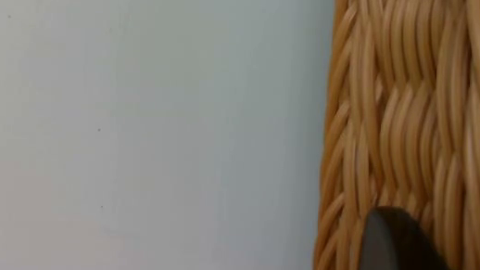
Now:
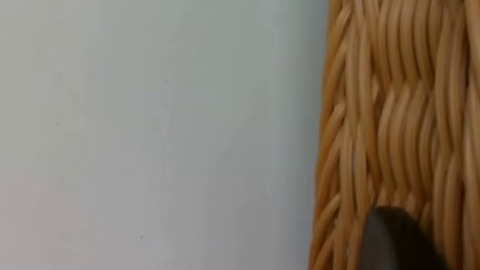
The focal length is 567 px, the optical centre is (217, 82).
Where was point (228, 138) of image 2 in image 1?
[182, 44]
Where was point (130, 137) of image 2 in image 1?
[83, 37]
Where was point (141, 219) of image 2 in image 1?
[97, 114]
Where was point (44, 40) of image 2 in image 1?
out of view
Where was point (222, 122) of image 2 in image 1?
[176, 29]
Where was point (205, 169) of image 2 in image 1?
[160, 72]
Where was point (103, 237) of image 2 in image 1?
[60, 129]
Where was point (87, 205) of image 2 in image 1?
[43, 97]
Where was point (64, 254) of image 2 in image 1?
[21, 141]
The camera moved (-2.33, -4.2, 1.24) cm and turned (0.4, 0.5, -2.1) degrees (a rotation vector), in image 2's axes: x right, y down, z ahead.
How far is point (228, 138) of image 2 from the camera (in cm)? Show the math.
Same point in image 1: (182, 44)
Lens distortion: small
With the camera's turn undone = (182, 44) rotated by (-0.4, -0.5, 2.1) degrees = (178, 47)
Parallax in y = 47 - 138 = -91 px
Pixels from centre = 47 - 82 = -35 px
Depth = (focal length · move down - pixels from centre · move ahead) / parallax = (567 · (-4.2) - (-35) · 1.24) / (-91) = (-2381.4 - (-43.4)) / (-91) = -2338 / (-91) = 25.7 cm
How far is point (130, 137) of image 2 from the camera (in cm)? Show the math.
Same point in image 1: (83, 37)
Lens distortion: small
With the camera's turn undone = (83, 37) rotated by (-0.4, -0.5, 2.1) degrees = (80, 36)
Parallax in y = 36 - 137 = -101 px
Pixels from centre = 36 - 82 = -46 px
Depth = (focal length · move down - pixels from centre · move ahead) / parallax = (567 · (-4.2) - (-46) · 1.24) / (-101) = (-2381.4 - (-57.04)) / (-101) = -2324.36 / (-101) = 23.0 cm
